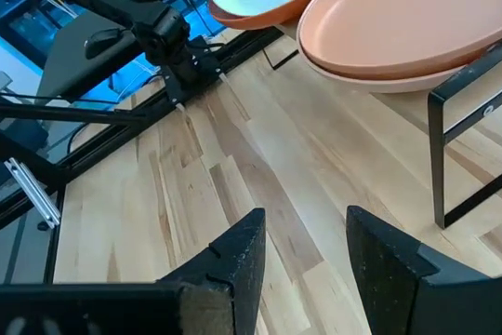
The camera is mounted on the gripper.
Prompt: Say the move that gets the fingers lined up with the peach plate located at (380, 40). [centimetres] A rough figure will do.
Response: right by 7cm, up by 7cm

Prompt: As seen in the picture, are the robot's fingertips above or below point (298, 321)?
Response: above

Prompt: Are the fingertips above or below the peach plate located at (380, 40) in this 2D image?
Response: below

